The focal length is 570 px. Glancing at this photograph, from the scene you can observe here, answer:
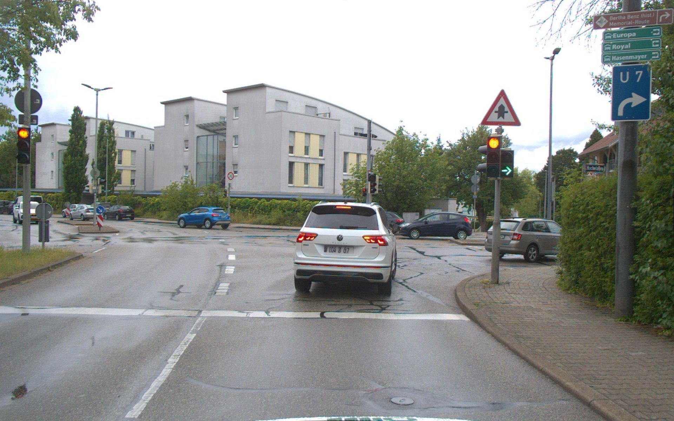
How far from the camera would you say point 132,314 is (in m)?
7.94

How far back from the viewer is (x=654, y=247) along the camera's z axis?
7.46 meters

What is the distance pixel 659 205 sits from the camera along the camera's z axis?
7480mm

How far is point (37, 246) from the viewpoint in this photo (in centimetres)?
1475

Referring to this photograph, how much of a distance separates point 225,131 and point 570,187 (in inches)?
2255

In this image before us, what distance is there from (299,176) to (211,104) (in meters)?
16.7

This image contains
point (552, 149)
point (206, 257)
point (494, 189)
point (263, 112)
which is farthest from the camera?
point (494, 189)

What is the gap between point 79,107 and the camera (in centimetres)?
7430

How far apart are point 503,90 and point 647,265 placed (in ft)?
19.6

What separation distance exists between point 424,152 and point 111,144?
4322cm

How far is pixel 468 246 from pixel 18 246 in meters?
17.8

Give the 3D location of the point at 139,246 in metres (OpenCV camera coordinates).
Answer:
(-7.26, 1.35, 20.28)

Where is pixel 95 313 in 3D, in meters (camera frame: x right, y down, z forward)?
(-3.46, 1.42, 7.93)

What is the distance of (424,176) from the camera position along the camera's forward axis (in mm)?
39949

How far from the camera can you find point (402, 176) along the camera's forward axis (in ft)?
127

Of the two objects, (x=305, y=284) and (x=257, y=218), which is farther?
(x=257, y=218)

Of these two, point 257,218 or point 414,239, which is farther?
point 257,218

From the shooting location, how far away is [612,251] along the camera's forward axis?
890 cm

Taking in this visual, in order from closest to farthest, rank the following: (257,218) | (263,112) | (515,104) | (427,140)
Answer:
(515,104) → (427,140) → (257,218) → (263,112)

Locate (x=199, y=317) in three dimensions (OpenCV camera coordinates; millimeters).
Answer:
(-1986, 1456, 7852)

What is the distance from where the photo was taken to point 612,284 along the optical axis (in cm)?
891

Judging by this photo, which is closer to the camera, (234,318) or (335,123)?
(234,318)

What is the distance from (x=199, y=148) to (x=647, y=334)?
60741mm
